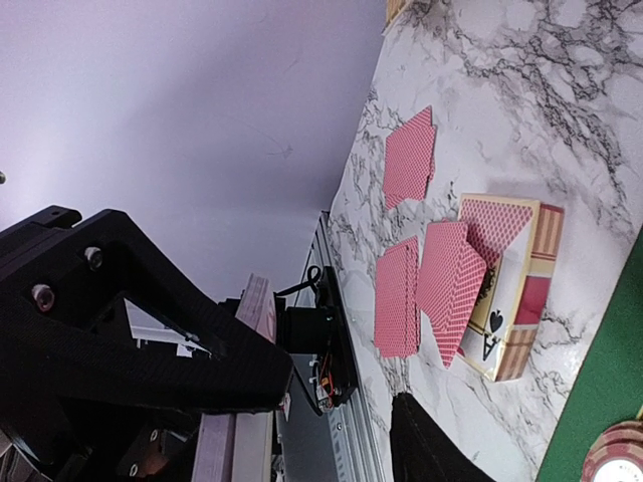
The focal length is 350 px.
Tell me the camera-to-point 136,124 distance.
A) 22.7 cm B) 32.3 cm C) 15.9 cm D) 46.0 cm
D)
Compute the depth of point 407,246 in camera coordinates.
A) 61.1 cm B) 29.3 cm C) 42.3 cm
B)
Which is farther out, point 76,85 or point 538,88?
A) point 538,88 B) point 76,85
B)
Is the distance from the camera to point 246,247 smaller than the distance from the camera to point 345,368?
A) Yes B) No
B)
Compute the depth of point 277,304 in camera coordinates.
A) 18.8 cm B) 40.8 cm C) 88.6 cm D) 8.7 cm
B)
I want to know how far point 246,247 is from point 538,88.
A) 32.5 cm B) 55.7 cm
B)
